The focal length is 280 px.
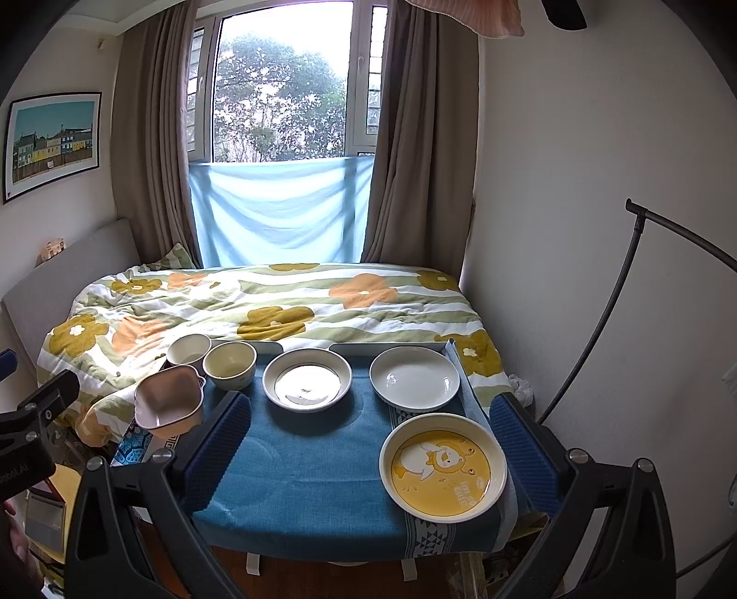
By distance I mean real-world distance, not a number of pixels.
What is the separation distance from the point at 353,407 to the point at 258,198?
127.1cm

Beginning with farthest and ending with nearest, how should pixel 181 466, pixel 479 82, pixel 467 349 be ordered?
pixel 479 82
pixel 467 349
pixel 181 466

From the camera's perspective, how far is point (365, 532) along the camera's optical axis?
261 mm

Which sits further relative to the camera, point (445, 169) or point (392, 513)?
point (445, 169)

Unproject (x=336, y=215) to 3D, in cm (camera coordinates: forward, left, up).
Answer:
(139.7, 17.2, 51.0)

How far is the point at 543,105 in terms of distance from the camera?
0.59 meters

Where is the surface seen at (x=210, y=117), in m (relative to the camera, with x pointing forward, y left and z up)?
(1.098, 0.879, 1.089)

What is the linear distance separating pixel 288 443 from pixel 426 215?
1243mm

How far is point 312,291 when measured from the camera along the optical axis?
1.06 metres

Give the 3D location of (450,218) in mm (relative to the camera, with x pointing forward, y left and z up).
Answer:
(1312, -401, 474)

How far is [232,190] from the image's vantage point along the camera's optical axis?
126.4 cm

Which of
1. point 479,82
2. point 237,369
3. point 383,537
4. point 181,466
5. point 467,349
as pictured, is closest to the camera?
point 181,466

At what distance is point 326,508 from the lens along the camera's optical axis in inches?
11.28

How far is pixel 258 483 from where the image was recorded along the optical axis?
0.995 ft

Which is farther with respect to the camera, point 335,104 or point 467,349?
point 335,104

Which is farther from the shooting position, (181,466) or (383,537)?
(383,537)

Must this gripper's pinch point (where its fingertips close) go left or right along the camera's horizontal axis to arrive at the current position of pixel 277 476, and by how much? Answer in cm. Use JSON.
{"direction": "left", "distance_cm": 12.3}

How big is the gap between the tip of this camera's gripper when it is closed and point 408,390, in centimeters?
35.7

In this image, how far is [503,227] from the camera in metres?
0.97

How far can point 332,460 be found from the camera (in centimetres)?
35.0

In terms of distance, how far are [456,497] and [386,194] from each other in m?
1.29

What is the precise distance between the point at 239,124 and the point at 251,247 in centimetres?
73.4

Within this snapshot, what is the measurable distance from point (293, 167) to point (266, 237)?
0.39 meters

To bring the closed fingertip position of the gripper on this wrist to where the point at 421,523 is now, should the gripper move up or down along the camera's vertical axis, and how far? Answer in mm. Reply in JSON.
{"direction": "down", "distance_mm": 216}

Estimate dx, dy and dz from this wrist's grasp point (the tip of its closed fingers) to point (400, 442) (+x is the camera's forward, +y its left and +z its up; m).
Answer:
(0.235, -0.042, -0.141)

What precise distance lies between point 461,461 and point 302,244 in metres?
1.32

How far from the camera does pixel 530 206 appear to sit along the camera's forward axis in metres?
0.78
